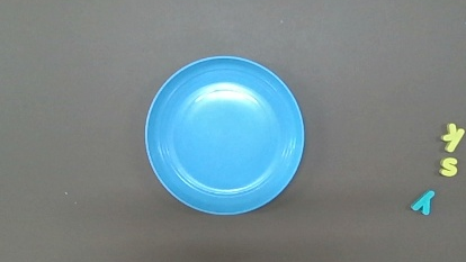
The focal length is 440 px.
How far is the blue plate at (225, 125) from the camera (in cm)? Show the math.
Physical size ≈ 19.7 cm
Opposite edges: (224, 56), (224, 214)
Size in the image = 214 - 56 = 158 px
Depth = focal length · physical size / size in the image = 440 · 19.7 / 158 = 54.9 cm
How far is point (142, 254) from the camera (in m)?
0.584
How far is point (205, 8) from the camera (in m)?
0.548
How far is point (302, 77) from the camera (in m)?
0.554
